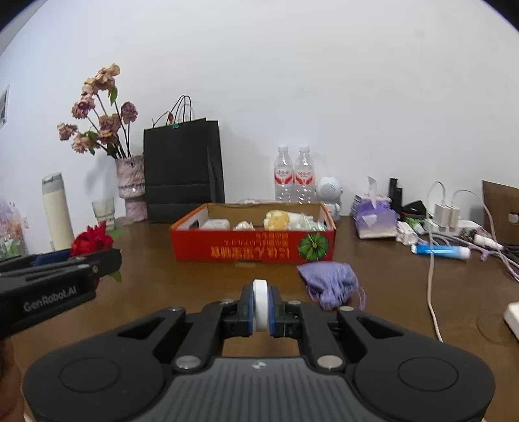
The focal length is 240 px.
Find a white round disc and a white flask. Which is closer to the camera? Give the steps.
White round disc: pixel (260, 303), depth ≈ 11.7 cm
White flask: pixel (57, 214), depth ≈ 41.0 cm
Compare the depths: 11.7 < 41.0
Closer: white round disc
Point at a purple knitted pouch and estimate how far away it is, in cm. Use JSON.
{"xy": [331, 284], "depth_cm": 31.8}
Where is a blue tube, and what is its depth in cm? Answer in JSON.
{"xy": [439, 251], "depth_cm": 43.4}
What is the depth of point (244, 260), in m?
0.478
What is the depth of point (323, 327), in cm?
7.6
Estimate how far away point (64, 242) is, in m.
0.435
